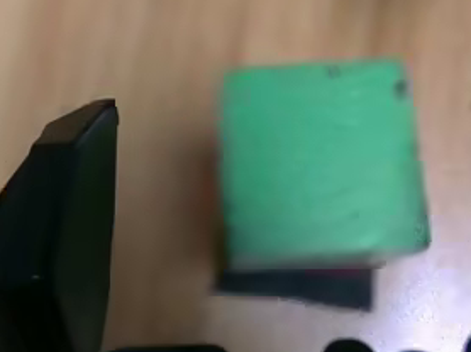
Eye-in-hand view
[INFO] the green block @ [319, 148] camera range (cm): 14.5
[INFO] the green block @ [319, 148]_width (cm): 4.2
